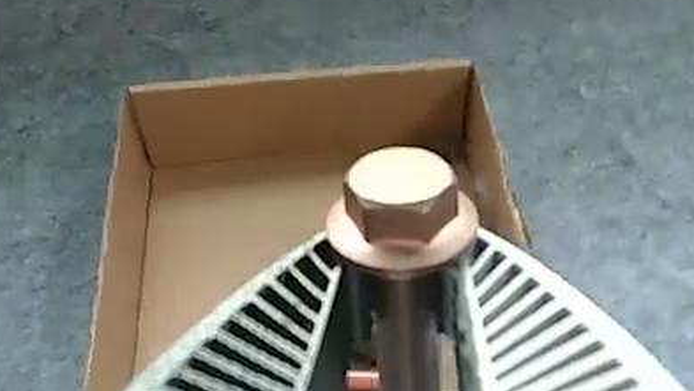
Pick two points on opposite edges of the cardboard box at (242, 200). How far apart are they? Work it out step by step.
Actual size ≈ 16.6 cm
Edge pixels: (101, 258), (484, 101)
Apparent size = sqrt((484 - 101)^2 + (258 - 101)^2) = 414 px
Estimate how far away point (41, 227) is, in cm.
35.4
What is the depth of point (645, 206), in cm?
37.5
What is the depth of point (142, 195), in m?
0.351
